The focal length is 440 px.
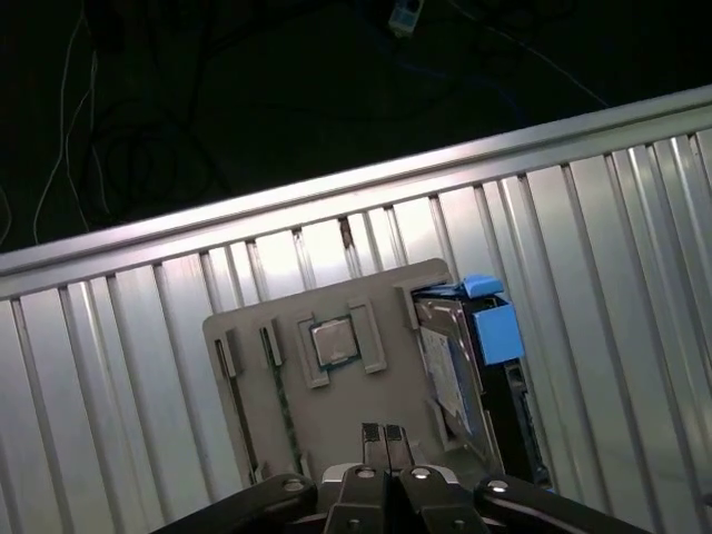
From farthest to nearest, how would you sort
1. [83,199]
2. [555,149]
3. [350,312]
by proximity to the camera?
[83,199]
[555,149]
[350,312]

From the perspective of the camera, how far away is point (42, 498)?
354mm

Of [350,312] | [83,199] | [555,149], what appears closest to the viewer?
[350,312]

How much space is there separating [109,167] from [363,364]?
1127 millimetres

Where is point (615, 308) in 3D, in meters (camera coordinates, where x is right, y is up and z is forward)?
(0.226, -0.031, 0.379)

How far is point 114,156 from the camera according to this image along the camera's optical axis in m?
1.186

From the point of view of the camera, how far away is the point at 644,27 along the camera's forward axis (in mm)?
1247

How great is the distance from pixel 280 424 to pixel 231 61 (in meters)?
1.125

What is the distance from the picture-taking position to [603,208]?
0.382 metres

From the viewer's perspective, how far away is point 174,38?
1.191m

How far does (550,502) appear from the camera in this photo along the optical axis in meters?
0.100

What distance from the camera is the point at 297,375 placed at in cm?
35.7

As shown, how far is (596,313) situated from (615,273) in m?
0.039

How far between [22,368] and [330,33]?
1.140 meters

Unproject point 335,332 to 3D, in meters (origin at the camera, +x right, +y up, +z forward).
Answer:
(-0.017, -0.047, 0.352)

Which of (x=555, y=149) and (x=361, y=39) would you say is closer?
(x=555, y=149)

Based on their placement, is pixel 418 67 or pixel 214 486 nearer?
pixel 214 486

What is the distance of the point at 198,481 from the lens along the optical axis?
36.0 centimetres

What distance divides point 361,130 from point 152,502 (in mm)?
1037

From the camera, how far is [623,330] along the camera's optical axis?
1.243 ft

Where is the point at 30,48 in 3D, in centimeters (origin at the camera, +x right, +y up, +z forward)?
(-89.2, 61.5, 119.2)

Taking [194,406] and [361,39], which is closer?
[194,406]

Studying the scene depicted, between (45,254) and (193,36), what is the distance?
3.484 ft
